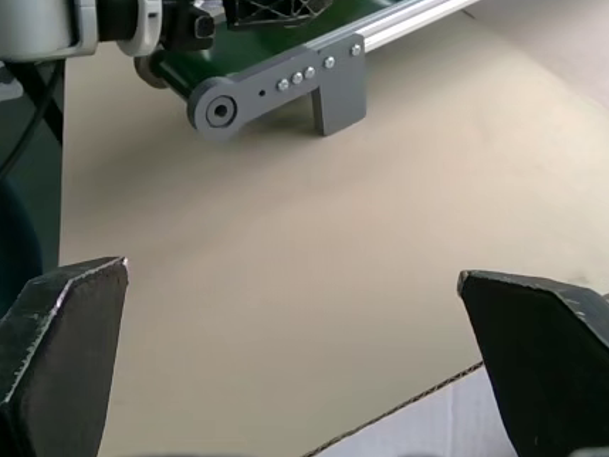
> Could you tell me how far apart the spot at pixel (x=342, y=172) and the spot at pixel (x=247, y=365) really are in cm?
16.2
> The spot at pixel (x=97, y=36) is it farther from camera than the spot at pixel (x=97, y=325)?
yes
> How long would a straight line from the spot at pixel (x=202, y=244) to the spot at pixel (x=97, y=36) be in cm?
13.6
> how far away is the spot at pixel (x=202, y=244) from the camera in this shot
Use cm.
35.3
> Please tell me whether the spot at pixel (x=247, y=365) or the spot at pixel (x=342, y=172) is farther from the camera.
spot at pixel (x=342, y=172)
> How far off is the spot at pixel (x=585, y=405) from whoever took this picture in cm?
7.2
